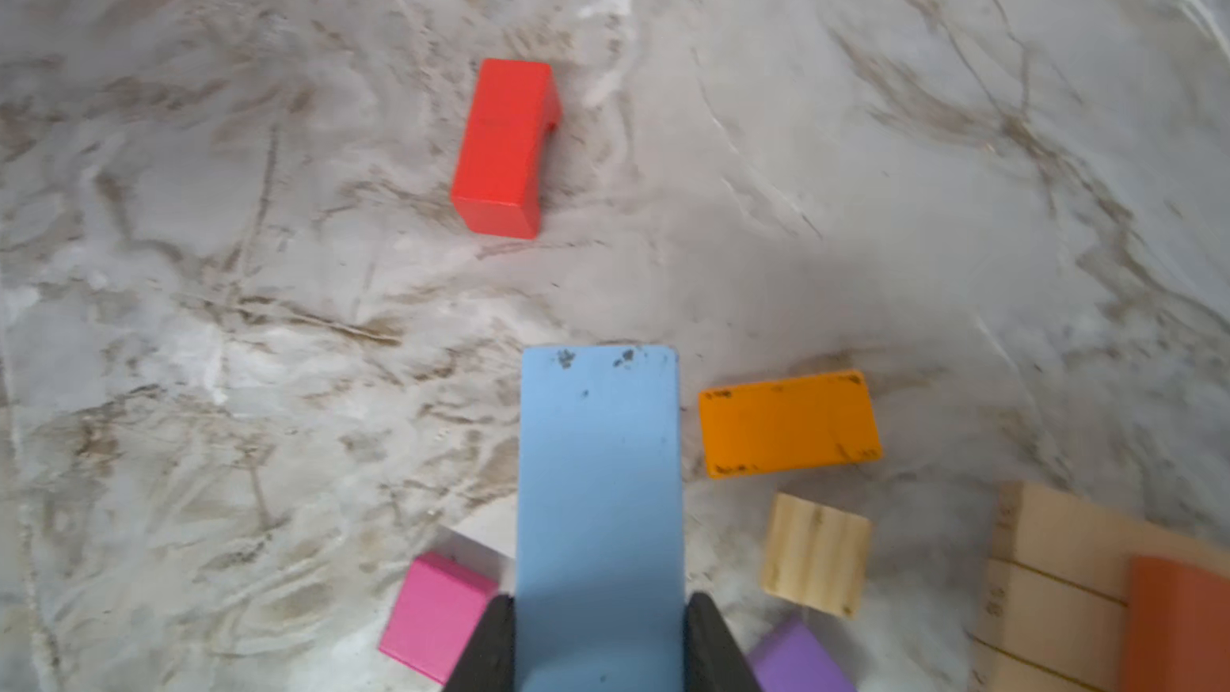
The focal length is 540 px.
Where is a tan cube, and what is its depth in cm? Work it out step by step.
Pixel: (816, 554)
Edges: (766, 542), (865, 571)
Apparent size = √((865 − 766)² + (571 − 542)²) = 103 px
Actual size ≈ 3.1 cm
Depth = focal length × actual size ÷ apparent size = 540 × 3.1 ÷ 103 = 16.3 cm
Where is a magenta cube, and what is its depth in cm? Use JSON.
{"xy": [432, 617], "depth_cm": 18.1}
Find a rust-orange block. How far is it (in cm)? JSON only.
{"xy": [1200, 669], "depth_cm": 14.4}
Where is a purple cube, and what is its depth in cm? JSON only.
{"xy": [808, 689], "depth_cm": 16.4}
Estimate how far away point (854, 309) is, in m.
0.207
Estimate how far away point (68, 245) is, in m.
0.254
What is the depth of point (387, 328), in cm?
22.5
